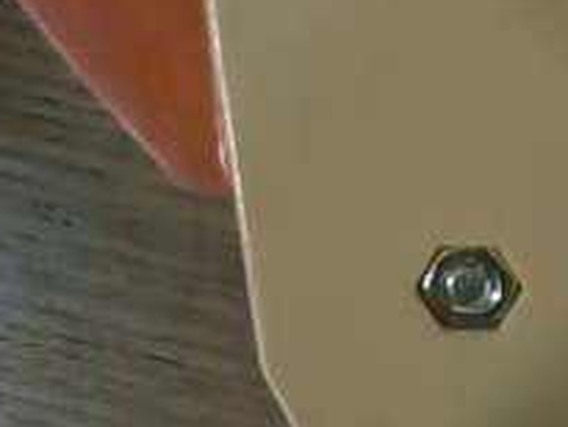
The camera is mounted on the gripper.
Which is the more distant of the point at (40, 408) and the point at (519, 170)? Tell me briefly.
The point at (40, 408) sits farther back.

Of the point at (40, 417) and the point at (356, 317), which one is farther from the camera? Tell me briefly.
Farther: the point at (40, 417)

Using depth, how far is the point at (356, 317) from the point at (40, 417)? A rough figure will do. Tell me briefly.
It comes to 2 inches.

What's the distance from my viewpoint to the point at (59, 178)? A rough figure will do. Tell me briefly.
Close to 4 inches.

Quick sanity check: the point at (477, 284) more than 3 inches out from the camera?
No.

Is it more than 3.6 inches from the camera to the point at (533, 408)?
No.

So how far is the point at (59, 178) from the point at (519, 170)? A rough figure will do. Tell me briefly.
Best guess: 2 inches.

